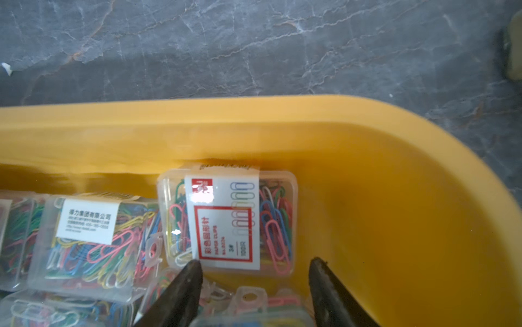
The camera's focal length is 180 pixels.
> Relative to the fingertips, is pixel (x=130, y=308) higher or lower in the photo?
lower
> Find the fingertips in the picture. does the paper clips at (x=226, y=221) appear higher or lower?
higher
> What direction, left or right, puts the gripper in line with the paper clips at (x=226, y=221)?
left
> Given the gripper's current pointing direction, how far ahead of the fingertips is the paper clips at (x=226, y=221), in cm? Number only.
1.1
